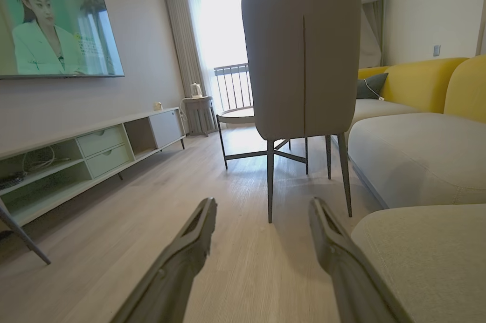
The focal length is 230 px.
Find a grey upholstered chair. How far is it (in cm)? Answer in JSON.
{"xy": [301, 70], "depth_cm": 83.0}
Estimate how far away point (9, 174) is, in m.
1.379
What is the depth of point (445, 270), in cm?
31.8
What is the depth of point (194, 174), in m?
2.020
